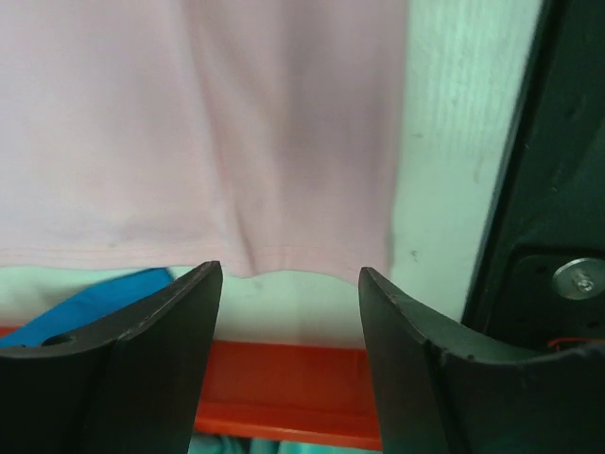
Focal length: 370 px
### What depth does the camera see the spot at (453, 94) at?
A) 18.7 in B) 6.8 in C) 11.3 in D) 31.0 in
B)

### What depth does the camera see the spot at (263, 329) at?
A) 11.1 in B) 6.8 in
A)

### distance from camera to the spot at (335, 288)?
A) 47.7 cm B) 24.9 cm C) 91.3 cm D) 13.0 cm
B)

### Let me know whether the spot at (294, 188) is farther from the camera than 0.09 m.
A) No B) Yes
B)

